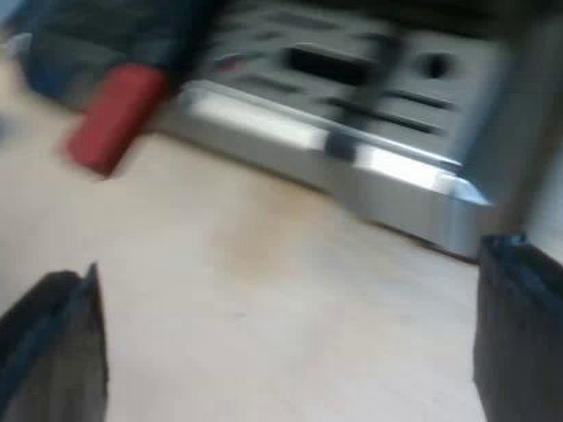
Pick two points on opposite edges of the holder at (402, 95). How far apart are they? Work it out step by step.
Physical size ~ 19.5 cm
Edge pixels: (223, 14), (549, 147)
Apparent size = sqrt((549 - 223)**2 + (147 - 14)**2) = 352 px
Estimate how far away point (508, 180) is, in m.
0.382
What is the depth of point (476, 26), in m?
0.432
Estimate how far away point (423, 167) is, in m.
0.388
